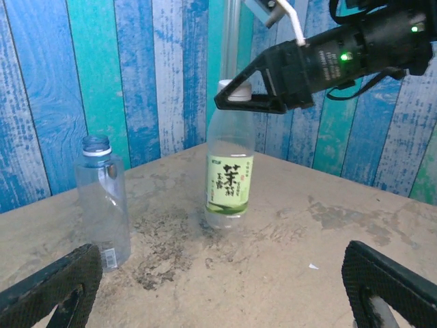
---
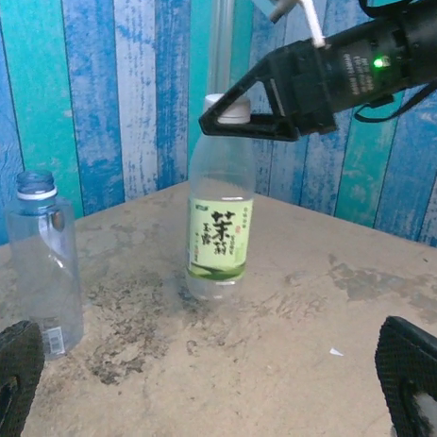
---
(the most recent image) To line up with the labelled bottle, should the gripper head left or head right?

left

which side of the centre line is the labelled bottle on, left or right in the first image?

left

